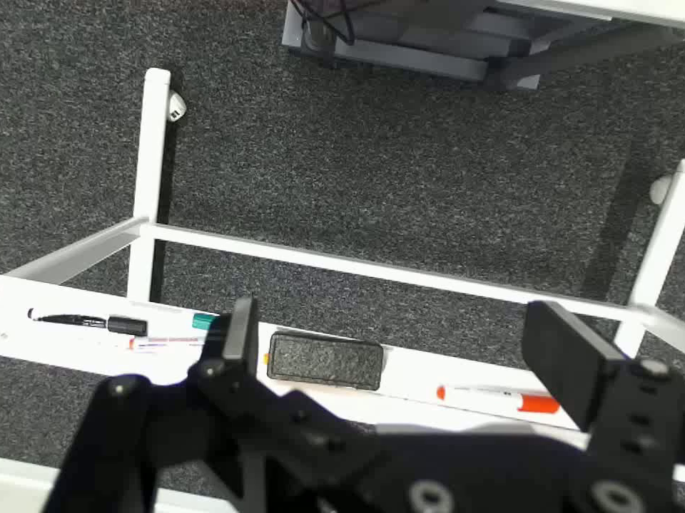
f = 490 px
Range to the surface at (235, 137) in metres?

1.26

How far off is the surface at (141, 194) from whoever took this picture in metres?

1.20

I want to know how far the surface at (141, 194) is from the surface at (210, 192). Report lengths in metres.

0.18

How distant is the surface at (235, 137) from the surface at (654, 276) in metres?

1.10

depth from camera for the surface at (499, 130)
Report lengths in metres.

1.29

